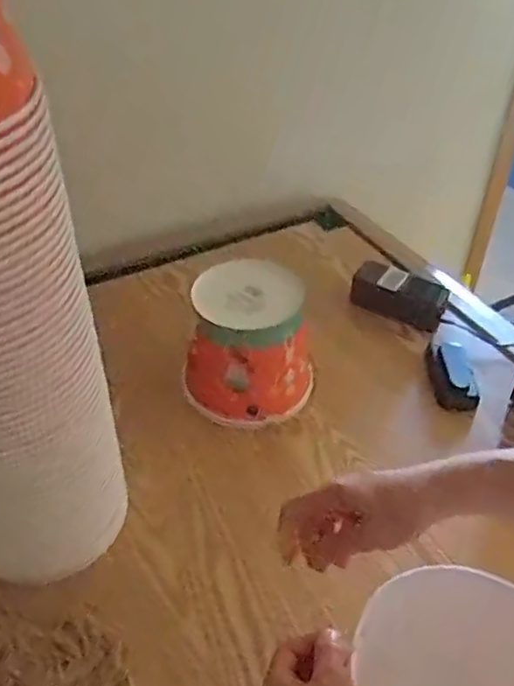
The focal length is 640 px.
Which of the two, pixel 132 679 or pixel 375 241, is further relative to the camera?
pixel 375 241

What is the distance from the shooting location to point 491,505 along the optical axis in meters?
0.43

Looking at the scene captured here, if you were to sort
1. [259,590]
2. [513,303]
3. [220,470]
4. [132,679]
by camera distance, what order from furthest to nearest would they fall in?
[513,303], [220,470], [259,590], [132,679]

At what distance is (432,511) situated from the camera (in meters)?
0.44

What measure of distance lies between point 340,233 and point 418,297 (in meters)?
0.23

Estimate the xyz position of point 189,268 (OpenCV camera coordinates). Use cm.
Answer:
(-10.6, -11.7, 99.8)

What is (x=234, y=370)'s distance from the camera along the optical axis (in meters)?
0.71

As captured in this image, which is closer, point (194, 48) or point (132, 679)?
point (132, 679)

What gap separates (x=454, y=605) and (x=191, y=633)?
244mm

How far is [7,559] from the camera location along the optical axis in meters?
0.60

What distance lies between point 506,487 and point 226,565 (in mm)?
313

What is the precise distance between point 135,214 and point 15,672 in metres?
1.00

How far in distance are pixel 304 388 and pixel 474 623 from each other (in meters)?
0.34

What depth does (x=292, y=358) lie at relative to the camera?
72.9cm

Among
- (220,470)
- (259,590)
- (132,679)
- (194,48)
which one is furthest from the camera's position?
(194,48)

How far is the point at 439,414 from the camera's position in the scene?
0.80 meters

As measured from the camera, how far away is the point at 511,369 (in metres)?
0.84

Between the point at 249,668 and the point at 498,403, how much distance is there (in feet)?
1.41

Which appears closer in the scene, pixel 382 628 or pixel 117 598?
pixel 382 628

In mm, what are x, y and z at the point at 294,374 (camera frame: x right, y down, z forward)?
(43, 36, 736)

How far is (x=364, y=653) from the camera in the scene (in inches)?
17.79

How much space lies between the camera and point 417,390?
82.2 centimetres

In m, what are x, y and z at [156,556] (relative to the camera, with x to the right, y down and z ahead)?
(-0.100, 0.211, 0.632)
